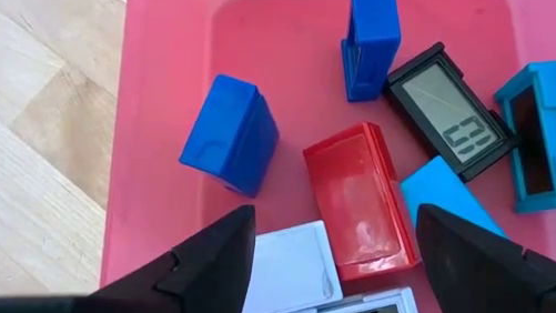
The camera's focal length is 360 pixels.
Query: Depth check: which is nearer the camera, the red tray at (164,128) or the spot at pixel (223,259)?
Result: the spot at pixel (223,259)
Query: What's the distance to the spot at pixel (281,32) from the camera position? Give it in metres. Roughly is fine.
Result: about 0.20 m
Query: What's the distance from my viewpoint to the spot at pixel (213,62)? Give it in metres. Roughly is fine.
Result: about 0.20 m
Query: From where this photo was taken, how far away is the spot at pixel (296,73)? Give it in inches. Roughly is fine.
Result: about 8 in
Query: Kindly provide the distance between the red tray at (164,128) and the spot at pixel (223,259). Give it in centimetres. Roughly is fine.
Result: about 13 cm
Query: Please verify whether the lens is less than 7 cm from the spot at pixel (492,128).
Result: no
